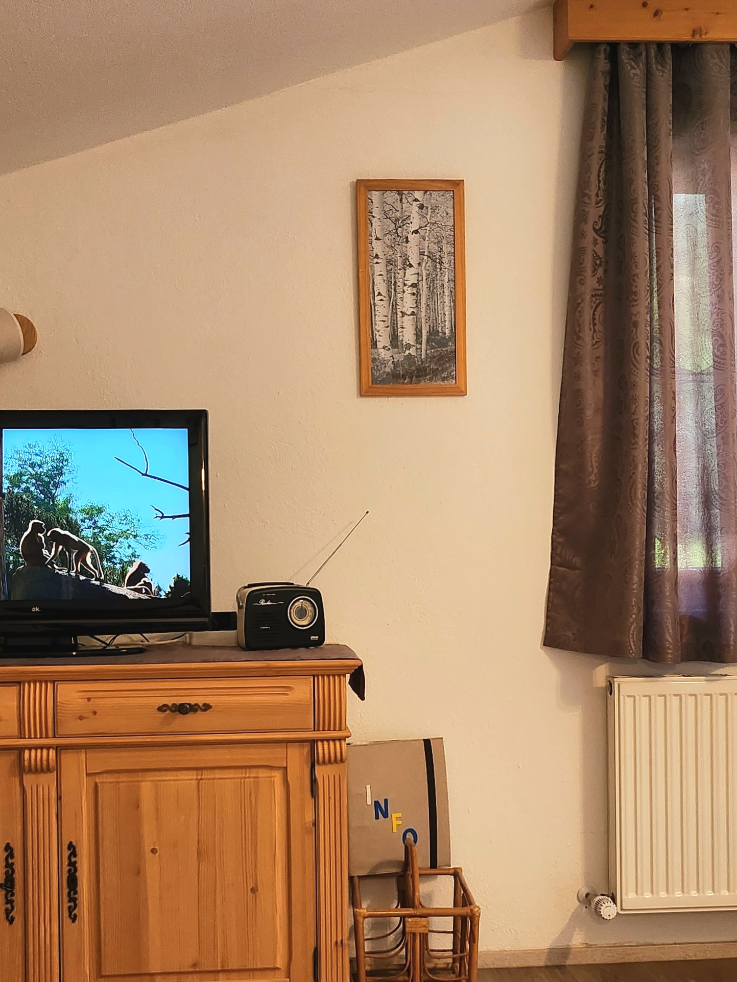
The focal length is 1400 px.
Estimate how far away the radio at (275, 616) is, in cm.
348.6
